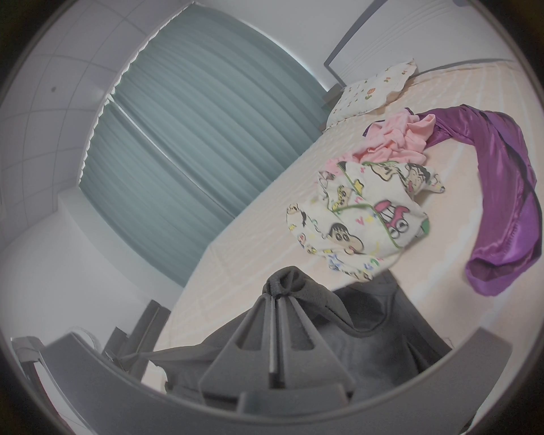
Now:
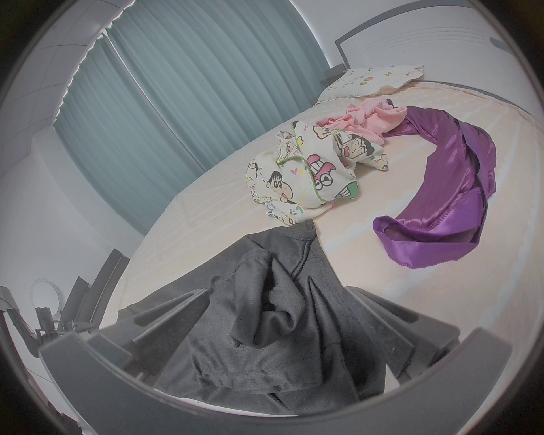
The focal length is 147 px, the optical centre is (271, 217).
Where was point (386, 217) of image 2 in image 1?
[474, 258]
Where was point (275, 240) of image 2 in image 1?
[354, 301]
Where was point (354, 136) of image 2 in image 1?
[409, 166]
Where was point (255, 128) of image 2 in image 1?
[272, 166]
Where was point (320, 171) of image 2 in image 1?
[394, 218]
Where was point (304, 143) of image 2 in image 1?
[365, 187]
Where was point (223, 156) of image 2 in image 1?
[248, 199]
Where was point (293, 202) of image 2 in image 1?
[362, 254]
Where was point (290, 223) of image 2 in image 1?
[366, 279]
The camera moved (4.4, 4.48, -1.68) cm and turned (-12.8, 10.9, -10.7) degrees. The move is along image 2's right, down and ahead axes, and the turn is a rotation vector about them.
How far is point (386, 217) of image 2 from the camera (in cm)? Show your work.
Match in image 1: (474, 258)
Lens distortion: too large to triangulate
Depth by eye ≈ 10.4 cm
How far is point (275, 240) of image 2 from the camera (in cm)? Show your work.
Match in image 1: (354, 301)
Lens distortion: too large to triangulate
Depth by eye ≈ 19.4 cm
